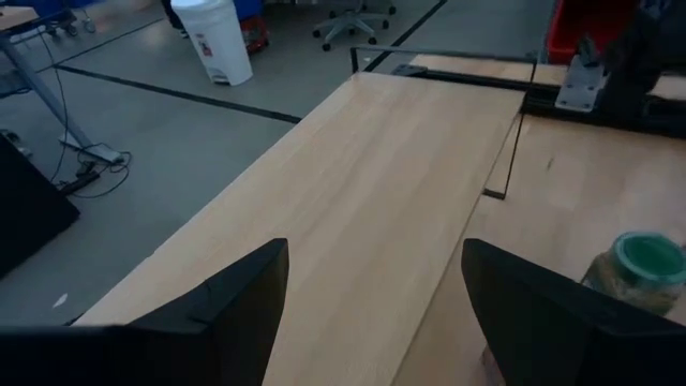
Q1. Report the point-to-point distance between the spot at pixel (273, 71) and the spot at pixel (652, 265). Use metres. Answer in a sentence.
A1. The distance is about 2.81m.

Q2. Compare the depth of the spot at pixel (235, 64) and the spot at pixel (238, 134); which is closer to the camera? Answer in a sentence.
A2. The spot at pixel (238, 134) is the nearer one.

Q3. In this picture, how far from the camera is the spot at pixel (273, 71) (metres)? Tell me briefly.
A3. Estimated at 2.74m.

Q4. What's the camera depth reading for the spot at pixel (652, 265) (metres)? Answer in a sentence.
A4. It's roughly 0.24m from the lens.

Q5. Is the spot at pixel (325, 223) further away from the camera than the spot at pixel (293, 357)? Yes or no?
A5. yes

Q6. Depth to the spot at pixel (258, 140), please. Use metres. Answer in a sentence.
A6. The camera is 2.05m from the spot at pixel (258, 140).

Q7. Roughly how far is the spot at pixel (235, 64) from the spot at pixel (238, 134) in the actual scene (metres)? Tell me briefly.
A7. Approximately 0.79m.

